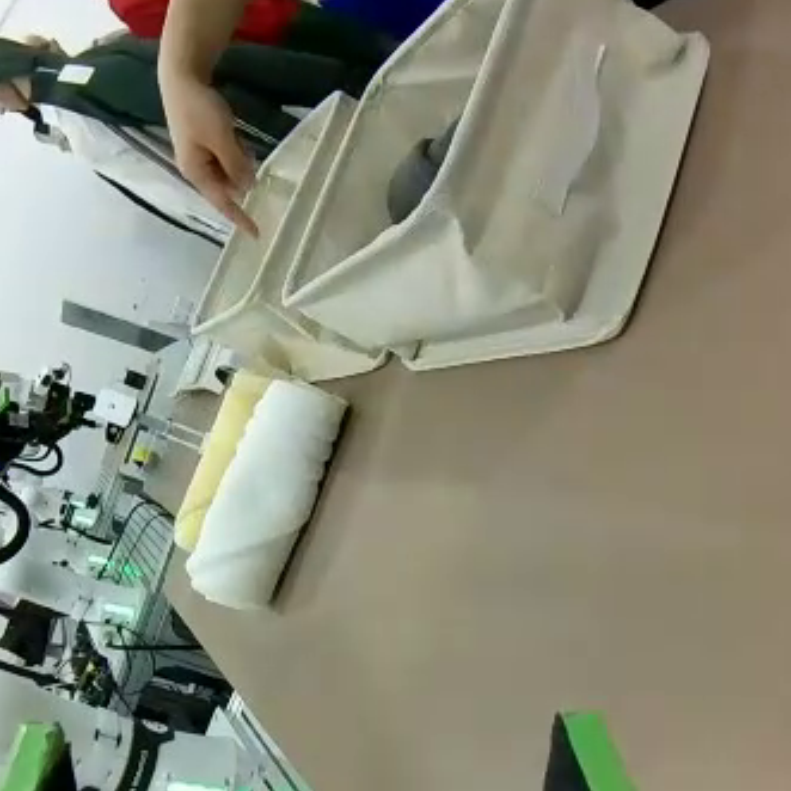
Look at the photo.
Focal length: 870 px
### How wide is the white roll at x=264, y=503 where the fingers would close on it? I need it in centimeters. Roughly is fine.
8 cm, roughly.

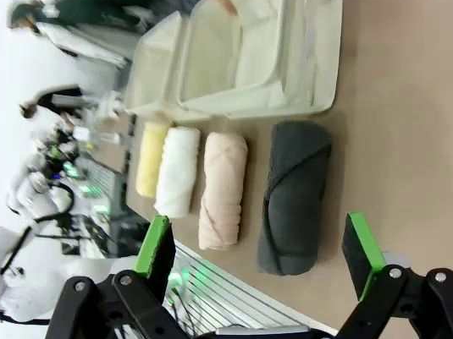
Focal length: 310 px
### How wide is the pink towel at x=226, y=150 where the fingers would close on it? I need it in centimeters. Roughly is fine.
7 cm, roughly.

